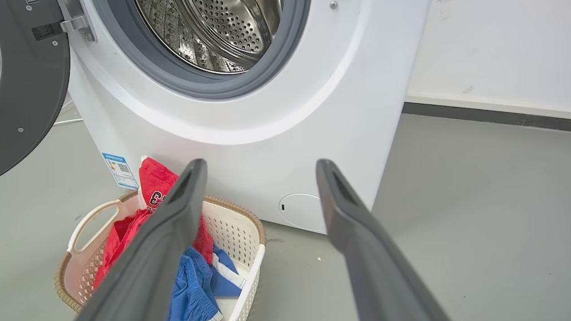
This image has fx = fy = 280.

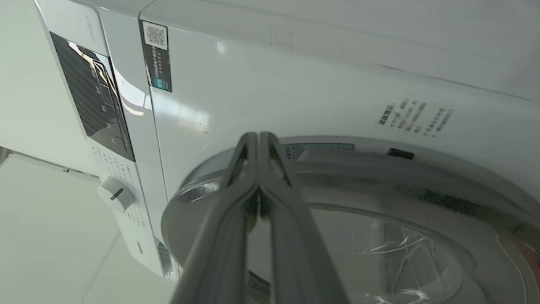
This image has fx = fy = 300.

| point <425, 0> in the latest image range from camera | 32.6 centimeters |
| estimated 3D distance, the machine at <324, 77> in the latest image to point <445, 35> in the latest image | 13.0 centimeters |
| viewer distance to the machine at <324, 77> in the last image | 22.6 centimeters |
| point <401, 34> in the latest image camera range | 25.5 centimeters |
